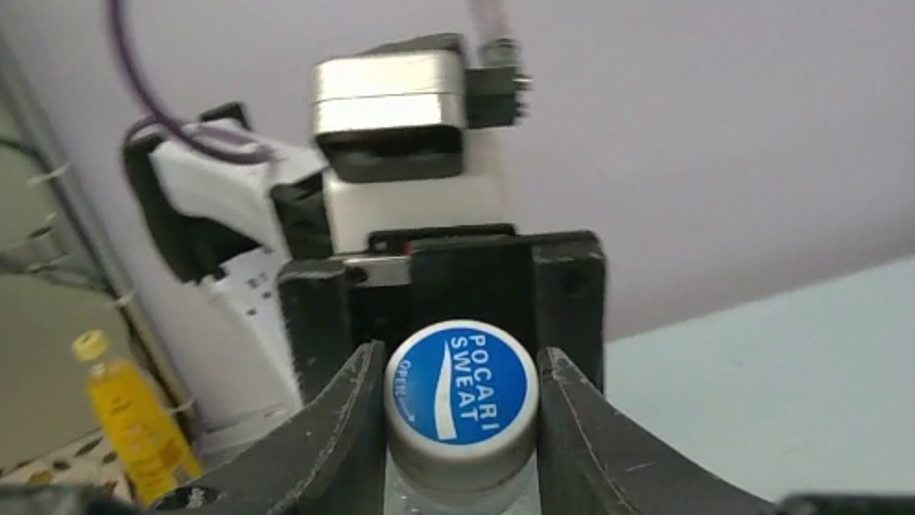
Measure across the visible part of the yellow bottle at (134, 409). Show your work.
Physical span ~ 5.9 cm
Endpoints: (103, 426), (155, 399)
Span in the image = sqrt((155 - 103)**2 + (426 - 399)**2) = 59 px
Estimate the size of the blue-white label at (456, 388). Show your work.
Physical span ~ 2.3 cm
Endpoints: (416, 429), (505, 340)
Span in the image = sqrt((505 - 416)**2 + (429 - 340)**2) = 126 px
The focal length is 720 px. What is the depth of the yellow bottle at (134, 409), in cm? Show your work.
Distance = focal length * physical span / span in the image = 720 * 5.9 / 59 = 72.0 cm
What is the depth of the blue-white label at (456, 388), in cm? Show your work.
Distance = focal length * physical span / span in the image = 720 * 2.3 / 126 = 13.1 cm
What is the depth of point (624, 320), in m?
0.955
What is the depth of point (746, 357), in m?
0.821
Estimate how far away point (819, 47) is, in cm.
82.2
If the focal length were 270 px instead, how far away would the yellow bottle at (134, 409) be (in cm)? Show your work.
Distance = focal length * physical span / span in the image = 270 * 5.9 / 59 = 27.0 cm
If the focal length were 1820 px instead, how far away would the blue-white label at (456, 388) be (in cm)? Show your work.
Distance = focal length * physical span / span in the image = 1820 * 2.3 / 126 = 33.2 cm
